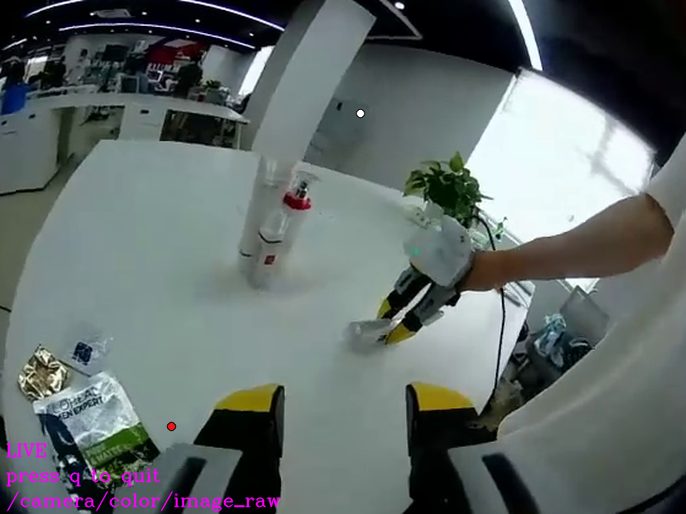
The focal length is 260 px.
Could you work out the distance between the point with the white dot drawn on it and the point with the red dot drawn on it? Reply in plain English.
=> Just about 137.8in.
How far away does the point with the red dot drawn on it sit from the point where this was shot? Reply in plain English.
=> 6.1in from the camera.
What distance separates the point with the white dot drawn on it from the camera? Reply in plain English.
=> Approximately 117.8in.
